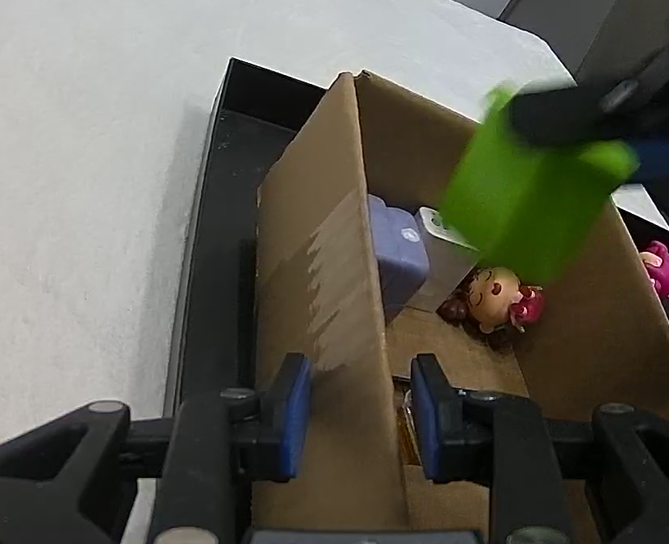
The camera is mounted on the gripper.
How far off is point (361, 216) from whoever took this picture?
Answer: approx. 6.6 inches
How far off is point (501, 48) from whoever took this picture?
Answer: approx. 26.8 inches
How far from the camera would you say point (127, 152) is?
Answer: approx. 11.7 inches
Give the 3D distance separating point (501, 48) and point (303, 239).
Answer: approx. 23.0 inches
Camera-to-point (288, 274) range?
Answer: approx. 8.1 inches
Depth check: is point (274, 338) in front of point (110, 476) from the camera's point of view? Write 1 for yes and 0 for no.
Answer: 0
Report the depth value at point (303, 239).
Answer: approx. 7.9 inches
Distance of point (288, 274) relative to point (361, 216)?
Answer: approx. 1.9 inches
